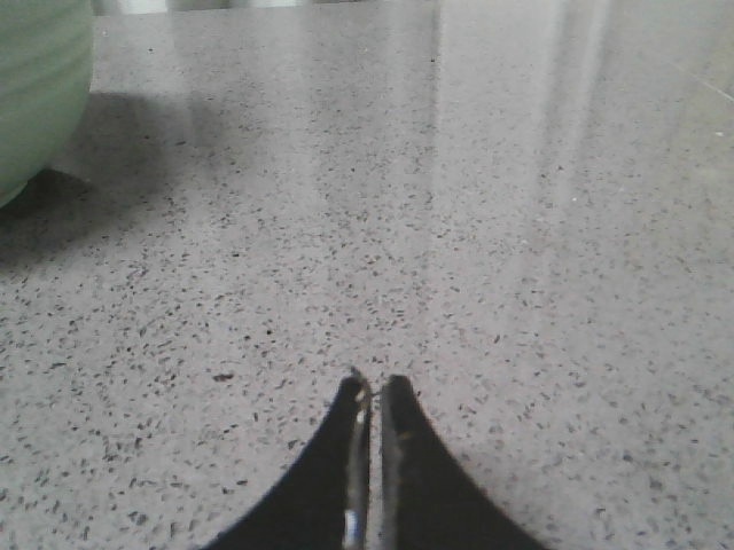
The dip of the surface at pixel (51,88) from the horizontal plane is 71 degrees.
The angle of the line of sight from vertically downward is 52 degrees.
